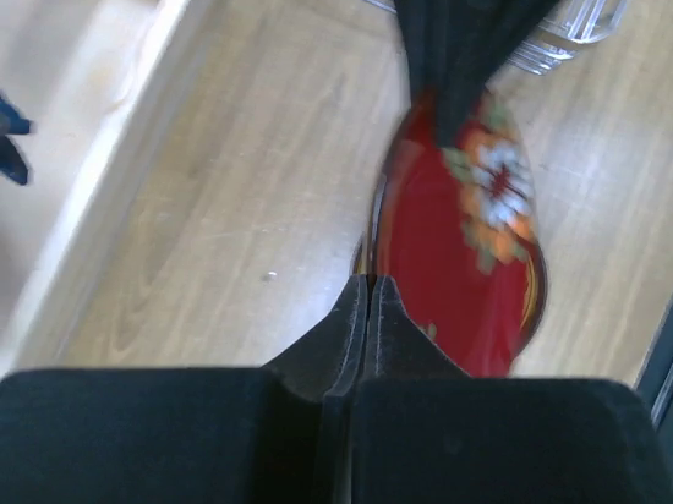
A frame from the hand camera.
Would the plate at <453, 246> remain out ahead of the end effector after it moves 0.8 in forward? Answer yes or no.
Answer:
Yes
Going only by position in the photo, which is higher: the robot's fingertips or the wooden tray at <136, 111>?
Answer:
The wooden tray at <136, 111>
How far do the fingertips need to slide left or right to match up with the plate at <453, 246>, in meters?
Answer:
0.032 m right
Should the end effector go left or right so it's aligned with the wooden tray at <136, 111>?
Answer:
Left
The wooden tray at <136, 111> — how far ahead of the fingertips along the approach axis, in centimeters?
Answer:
About 20.8 cm
